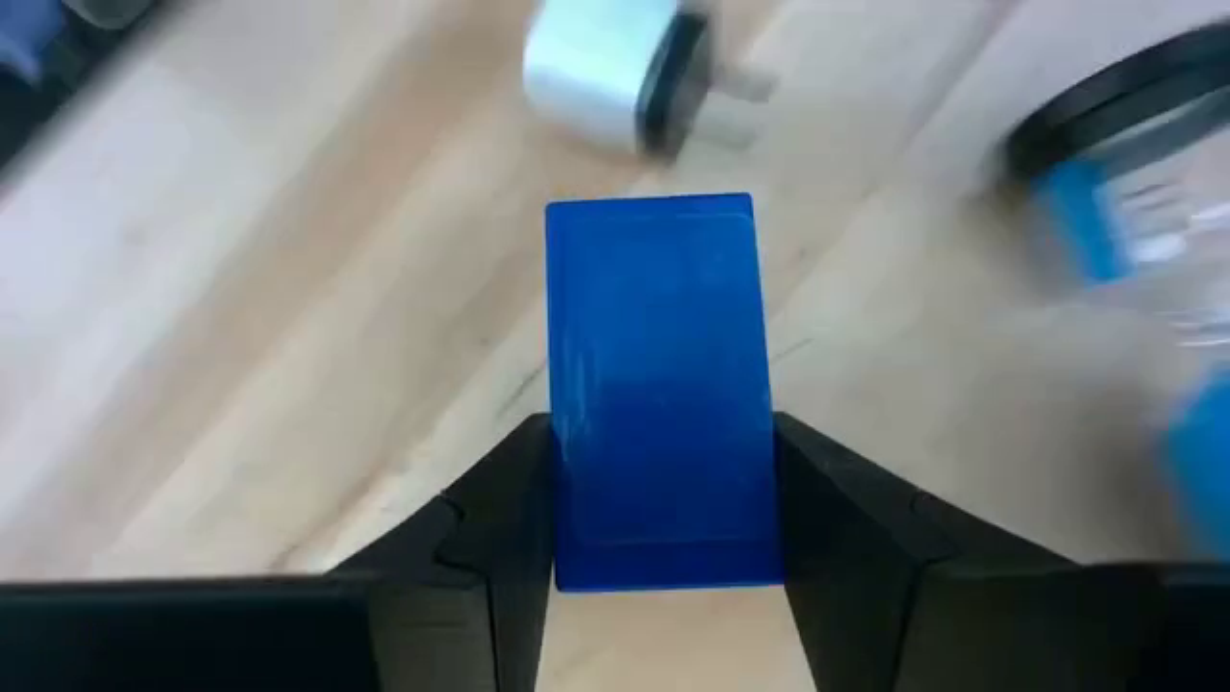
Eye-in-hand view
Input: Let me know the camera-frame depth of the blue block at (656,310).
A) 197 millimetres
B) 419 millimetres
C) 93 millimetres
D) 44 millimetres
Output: C
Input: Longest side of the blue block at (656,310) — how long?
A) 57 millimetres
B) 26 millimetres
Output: A
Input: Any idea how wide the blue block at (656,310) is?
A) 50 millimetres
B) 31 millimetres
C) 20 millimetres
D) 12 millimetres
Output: B
